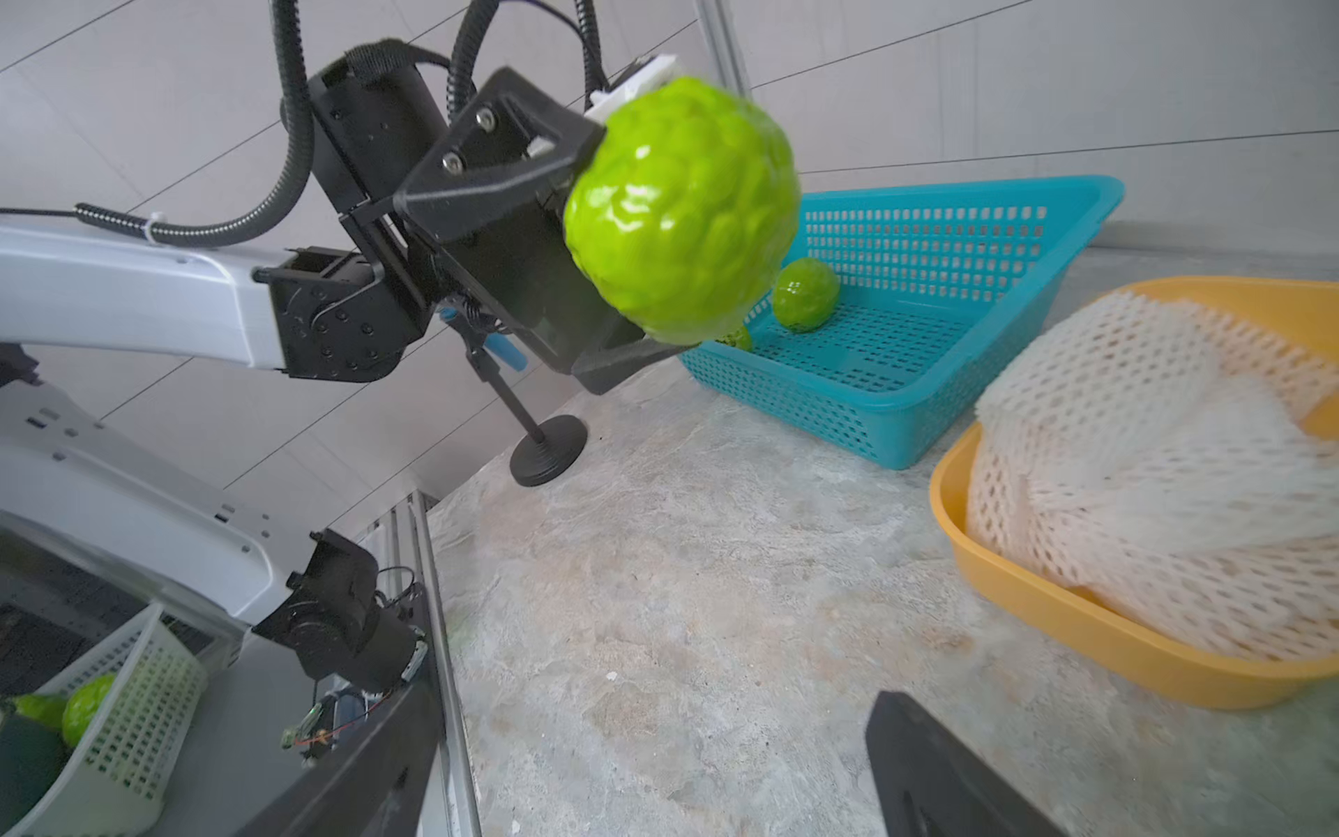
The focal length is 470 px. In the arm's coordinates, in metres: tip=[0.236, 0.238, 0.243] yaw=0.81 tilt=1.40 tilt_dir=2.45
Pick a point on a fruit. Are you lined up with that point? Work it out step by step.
Fruit: pixel (681, 216)
Spot straight below the gripper: below the picture
Offset right in the picture ≈ 0.035 m
Offset up in the picture ≈ 0.101 m
Picture right, in the arm's axes = (cos(yaw), sin(yaw)) = (cos(0.81), sin(0.81)) = (0.689, 0.724)
Picture up, in the arm's axes = (-sin(yaw), cos(yaw)) = (-0.724, 0.689)
Move = offset right × picture right + offset up × picture up = 0.035 × (0.689, 0.724) + 0.101 × (-0.724, 0.689) = (-0.049, 0.095) m
Goal = tip + move = (0.236, 0.238) + (-0.049, 0.095) = (0.187, 0.333) m
Length of the move = √((-0.049)² + 0.095²) = 0.107 m
Lined up (within 0.02 m)? 0.107 ≥ 0.02, so no
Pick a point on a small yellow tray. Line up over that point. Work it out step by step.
Small yellow tray: pixel (1201, 678)
Spot straight below the gripper: below the picture
Offset right in the picture ≈ 0.173 m
Offset up in the picture ≈ 0.059 m
Picture right, in the arm's axes = (cos(yaw), sin(yaw)) = (cos(0.81), sin(0.81)) = (0.689, 0.724)
Picture up, in the arm's axes = (-sin(yaw), cos(yaw)) = (-0.724, 0.689)
Move = offset right × picture right + offset up × picture up = 0.173 × (0.689, 0.724) + 0.059 × (-0.724, 0.689) = (0.076, 0.166) m
Goal = tip + move = (0.236, 0.238) + (0.076, 0.166) = (0.312, 0.404) m
Length of the move = √(0.076² + 0.166²) = 0.183 m
Lined up already (within 0.02 m)? 0.183 ≥ 0.02, so no
